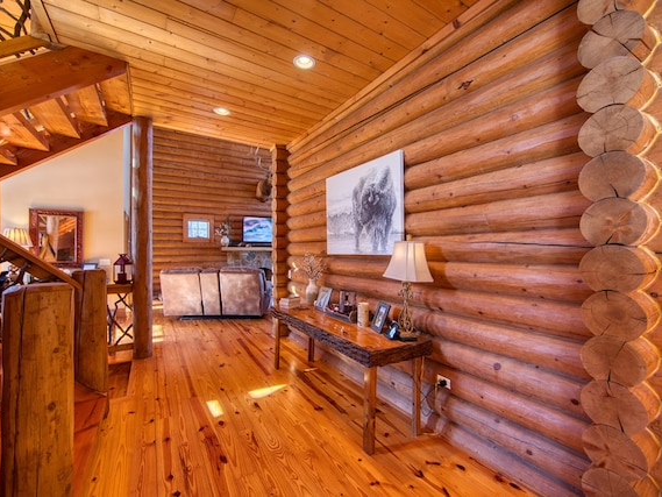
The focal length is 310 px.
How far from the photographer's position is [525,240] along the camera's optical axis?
1736mm

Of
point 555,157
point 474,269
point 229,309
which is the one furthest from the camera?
point 229,309

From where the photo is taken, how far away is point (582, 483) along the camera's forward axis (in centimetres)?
136

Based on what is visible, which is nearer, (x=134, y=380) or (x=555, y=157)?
(x=555, y=157)

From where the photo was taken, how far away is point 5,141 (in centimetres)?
323

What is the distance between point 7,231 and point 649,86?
27.3 ft

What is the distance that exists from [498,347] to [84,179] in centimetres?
821

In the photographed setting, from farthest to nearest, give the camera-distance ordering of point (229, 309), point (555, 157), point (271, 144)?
1. point (229, 309)
2. point (271, 144)
3. point (555, 157)

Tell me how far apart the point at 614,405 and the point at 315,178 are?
132 inches

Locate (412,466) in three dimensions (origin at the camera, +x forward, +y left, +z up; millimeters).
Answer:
(1897, -500, -1335)

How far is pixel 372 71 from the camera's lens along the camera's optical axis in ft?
9.03

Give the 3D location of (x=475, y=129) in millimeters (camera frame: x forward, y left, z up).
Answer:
(1997, -931, 764)

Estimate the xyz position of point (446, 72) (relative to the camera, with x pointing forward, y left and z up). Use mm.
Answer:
(2217, -825, 1257)

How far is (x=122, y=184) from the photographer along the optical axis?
706cm

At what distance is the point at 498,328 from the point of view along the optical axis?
1866 mm

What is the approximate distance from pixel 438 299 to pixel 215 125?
11.2 ft

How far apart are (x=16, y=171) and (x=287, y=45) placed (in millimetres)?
3405

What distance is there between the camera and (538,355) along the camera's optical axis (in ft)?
5.44

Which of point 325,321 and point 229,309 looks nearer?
point 325,321

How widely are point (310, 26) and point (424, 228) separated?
167 centimetres

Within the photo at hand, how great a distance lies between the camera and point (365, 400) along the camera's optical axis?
2.06m

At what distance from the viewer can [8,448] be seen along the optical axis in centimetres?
130
